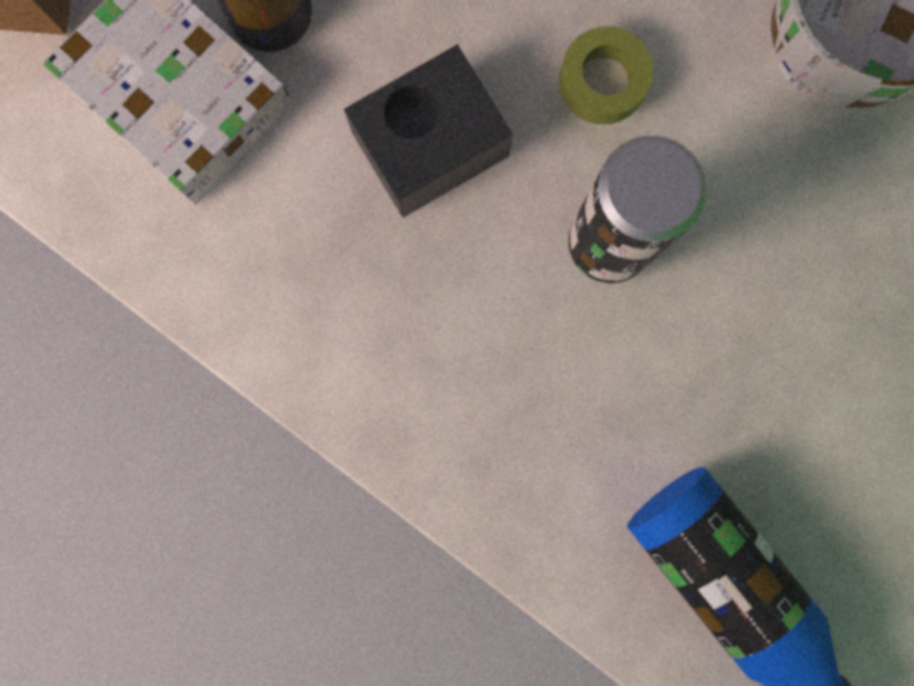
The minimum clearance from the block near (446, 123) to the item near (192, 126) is 42 mm.
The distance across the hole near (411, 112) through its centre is 32 mm.
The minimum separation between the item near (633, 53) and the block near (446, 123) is 48 mm.
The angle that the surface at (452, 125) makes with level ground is 0°.
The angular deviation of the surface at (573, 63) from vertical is 90°.
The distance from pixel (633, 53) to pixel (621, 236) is 174 mm.
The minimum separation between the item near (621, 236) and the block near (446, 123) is 57 mm.
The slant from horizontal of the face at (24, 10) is 90°.
